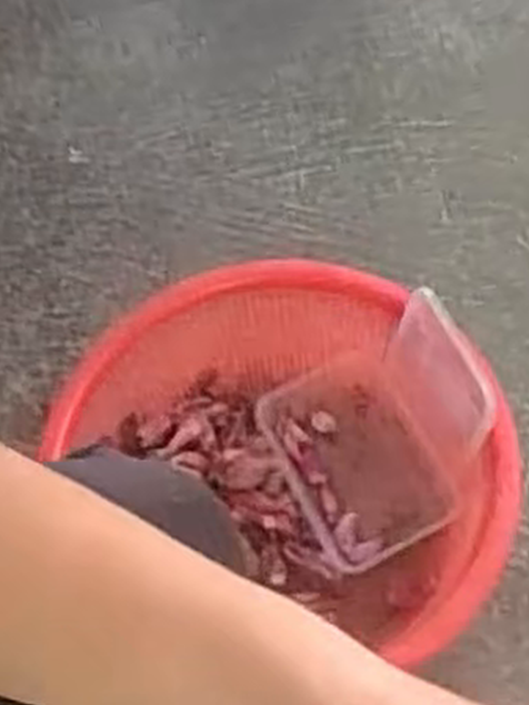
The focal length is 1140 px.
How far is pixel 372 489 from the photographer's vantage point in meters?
0.948

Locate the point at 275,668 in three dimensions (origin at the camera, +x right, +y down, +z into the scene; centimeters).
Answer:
(0.4, 9.5, 35.1)

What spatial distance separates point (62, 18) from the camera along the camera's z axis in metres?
1.258

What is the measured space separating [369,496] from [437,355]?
160 millimetres

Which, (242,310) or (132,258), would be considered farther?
(132,258)

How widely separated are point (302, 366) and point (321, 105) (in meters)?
0.335

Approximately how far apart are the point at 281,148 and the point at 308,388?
0.305 metres

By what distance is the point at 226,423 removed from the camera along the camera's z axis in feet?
3.114

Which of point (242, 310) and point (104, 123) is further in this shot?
point (104, 123)

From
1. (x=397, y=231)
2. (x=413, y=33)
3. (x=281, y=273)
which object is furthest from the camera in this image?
(x=413, y=33)

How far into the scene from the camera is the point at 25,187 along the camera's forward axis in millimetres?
1143

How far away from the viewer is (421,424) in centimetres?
92.0

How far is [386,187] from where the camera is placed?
110.9 cm

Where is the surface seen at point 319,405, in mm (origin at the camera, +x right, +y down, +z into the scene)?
(46, 43, 949)

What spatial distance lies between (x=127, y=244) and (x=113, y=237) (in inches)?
0.62

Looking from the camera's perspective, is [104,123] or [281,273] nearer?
[281,273]

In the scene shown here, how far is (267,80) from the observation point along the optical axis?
1163 millimetres

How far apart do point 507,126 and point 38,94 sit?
49.2 cm

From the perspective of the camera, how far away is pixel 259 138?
3.753ft

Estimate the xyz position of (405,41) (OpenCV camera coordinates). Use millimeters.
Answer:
(153, -336, 1203)

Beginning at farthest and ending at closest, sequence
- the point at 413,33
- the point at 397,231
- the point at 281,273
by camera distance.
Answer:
the point at 413,33
the point at 397,231
the point at 281,273

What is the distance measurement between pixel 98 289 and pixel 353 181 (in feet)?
0.891

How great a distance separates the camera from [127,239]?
1113 millimetres
